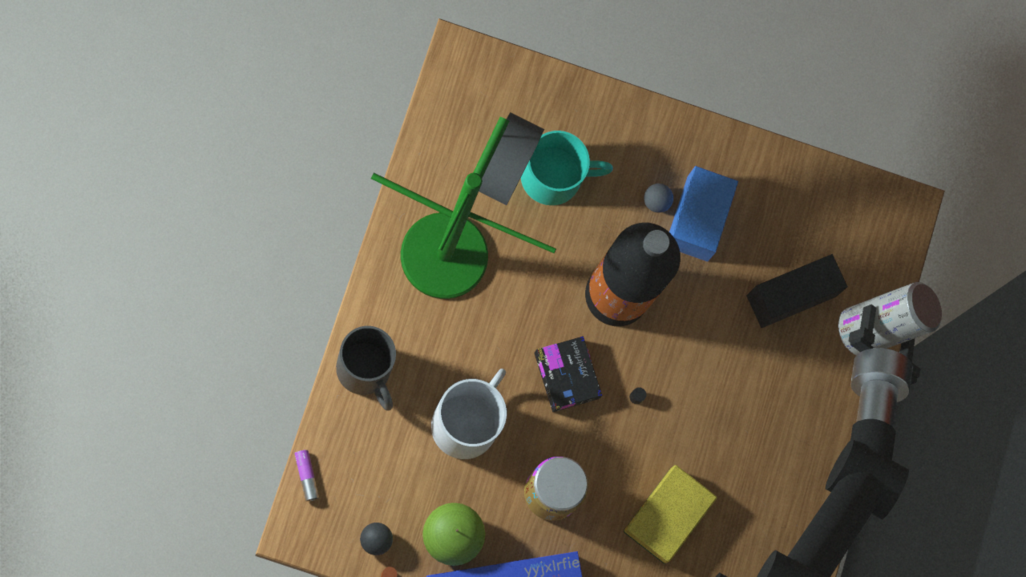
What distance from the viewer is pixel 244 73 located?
13.908 ft

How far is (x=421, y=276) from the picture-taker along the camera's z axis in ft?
10.606

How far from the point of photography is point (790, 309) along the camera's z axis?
322.6cm

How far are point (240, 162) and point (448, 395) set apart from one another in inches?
46.32

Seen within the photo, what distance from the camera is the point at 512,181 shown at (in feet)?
9.772

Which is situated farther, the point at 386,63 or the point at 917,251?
the point at 386,63

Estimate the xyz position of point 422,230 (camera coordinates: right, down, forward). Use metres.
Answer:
(-0.121, -0.078, 3.246)

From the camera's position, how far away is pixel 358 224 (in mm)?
4205

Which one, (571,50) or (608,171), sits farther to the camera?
(571,50)

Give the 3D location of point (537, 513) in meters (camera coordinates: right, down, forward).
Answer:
(0.032, 0.295, 3.172)

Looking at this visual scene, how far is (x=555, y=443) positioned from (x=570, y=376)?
0.092 meters

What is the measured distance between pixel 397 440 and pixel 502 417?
16.6cm

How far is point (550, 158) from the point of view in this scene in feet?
10.823

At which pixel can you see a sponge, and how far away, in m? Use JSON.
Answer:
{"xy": [670, 514], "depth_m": 3.184}

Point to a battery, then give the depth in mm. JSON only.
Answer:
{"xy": [306, 475], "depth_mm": 3154}

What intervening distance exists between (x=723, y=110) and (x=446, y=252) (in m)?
1.259

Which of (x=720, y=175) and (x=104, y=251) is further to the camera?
(x=104, y=251)

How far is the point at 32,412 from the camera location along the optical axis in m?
4.070

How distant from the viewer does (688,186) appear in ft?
10.682
